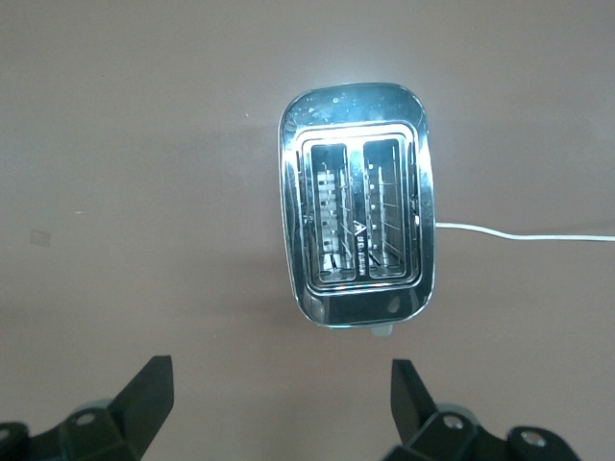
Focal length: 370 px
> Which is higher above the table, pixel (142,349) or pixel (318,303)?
pixel (318,303)
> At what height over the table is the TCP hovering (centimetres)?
40.4
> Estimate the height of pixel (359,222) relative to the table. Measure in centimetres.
18.1
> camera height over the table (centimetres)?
56.0
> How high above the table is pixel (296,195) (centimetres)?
18.1
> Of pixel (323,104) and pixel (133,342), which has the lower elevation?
pixel (133,342)
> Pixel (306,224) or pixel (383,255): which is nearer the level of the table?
pixel (383,255)
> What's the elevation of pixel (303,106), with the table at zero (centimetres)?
18.1
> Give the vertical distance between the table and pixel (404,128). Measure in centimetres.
18.4
